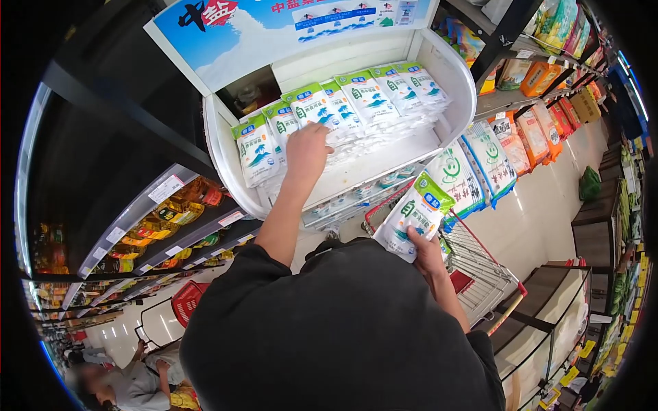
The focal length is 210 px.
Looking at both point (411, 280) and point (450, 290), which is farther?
point (450, 290)

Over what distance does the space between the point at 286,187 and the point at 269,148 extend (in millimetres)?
146

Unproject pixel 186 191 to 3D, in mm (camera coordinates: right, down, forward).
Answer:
(-485, -56, 550)

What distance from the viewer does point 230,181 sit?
0.361m

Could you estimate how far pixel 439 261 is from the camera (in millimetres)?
404

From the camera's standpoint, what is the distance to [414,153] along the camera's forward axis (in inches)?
25.24

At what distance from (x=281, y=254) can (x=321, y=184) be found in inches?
11.56

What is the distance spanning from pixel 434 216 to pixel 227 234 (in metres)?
1.074

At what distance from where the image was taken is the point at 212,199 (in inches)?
24.50

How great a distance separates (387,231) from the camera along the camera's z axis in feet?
1.453

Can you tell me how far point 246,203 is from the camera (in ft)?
1.320

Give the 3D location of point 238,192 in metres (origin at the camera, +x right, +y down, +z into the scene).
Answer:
(-0.192, -0.034, 0.381)

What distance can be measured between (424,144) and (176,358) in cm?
151.9

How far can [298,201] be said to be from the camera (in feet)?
1.325

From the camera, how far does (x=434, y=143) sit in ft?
2.095

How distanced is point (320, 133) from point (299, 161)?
0.075 m

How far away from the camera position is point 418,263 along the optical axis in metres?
0.428

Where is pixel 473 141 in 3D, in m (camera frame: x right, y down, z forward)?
(0.844, -0.417, 1.054)

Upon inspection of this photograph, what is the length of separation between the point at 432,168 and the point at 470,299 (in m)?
0.711
